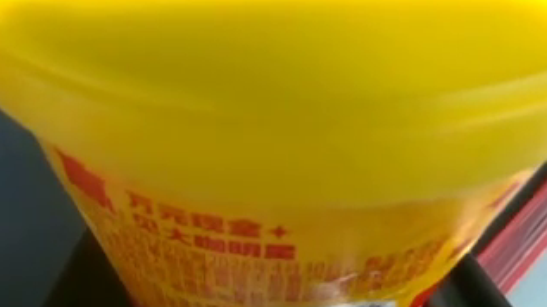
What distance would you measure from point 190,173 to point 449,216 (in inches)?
0.88

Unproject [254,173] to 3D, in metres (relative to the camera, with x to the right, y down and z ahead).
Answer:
(-0.001, 0.001, 0.037)

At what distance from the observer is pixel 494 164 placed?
40mm

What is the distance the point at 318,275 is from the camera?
0.173 ft

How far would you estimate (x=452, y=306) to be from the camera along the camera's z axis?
8.5 centimetres

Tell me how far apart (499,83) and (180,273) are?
34 millimetres

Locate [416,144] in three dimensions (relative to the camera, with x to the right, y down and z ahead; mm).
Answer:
(9, -1, 36)

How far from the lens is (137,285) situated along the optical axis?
6.8 centimetres

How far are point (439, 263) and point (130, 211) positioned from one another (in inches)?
1.24

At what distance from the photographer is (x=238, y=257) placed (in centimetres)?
5.0

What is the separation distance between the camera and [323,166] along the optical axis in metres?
0.037

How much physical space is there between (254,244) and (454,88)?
0.020 m

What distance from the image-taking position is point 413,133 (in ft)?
0.118

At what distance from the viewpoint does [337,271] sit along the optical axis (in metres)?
0.053

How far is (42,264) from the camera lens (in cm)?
30.6

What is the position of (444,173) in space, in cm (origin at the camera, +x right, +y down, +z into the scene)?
(1.1, 0.1, 3.9)

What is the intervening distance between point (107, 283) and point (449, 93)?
6.5 cm
